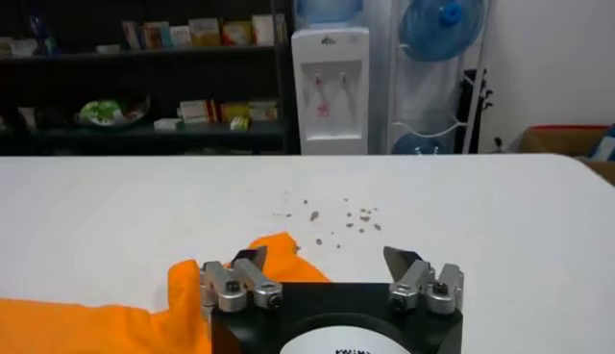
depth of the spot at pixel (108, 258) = 314 mm
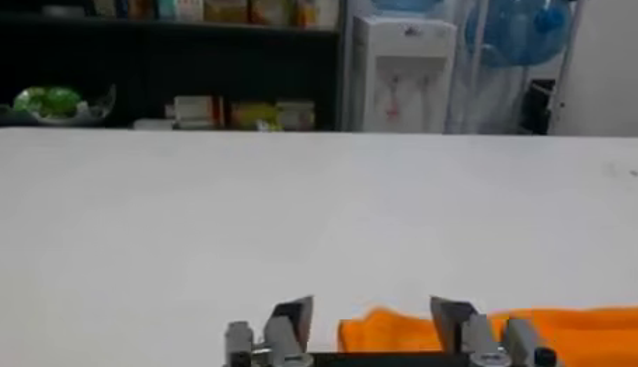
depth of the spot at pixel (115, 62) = 1793 mm
